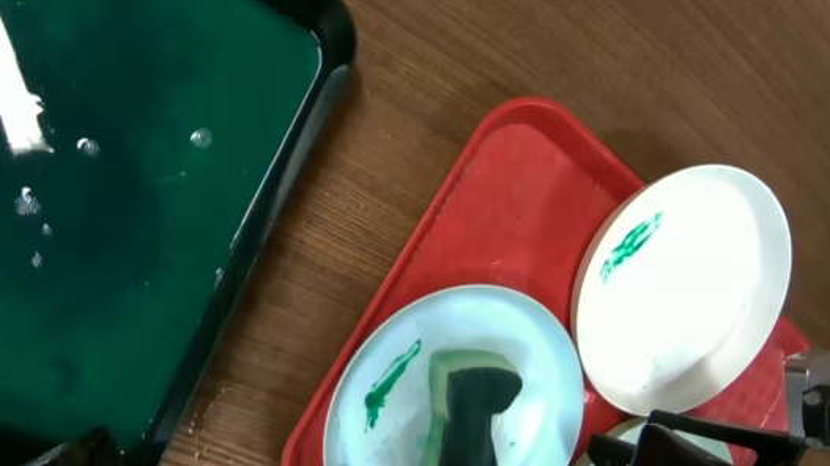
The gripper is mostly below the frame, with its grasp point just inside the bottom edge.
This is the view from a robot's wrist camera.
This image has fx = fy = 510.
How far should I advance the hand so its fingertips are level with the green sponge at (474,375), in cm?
17.7 centimeters.

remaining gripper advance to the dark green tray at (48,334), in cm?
14.4 centimeters.

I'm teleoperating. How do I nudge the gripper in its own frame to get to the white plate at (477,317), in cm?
Right: 6.5 centimeters, then down: 10.0 centimeters, then forward: 21.6 centimeters.

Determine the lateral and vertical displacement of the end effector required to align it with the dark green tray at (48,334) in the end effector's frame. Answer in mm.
Left: 166 millimeters, then down: 68 millimeters.

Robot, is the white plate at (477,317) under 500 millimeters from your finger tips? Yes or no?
Yes.

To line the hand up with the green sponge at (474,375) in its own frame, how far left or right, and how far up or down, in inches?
Right: 2.3 inches, then down: 4.6 inches.

